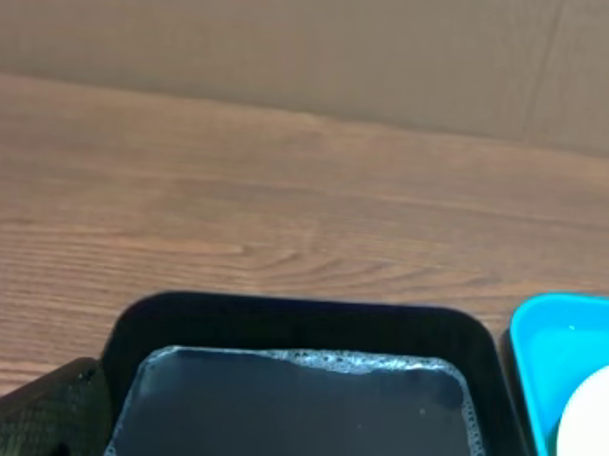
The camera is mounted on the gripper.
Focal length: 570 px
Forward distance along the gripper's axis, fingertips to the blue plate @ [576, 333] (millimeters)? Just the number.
214

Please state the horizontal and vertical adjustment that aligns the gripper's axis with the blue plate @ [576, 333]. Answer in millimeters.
124 right, 170 down

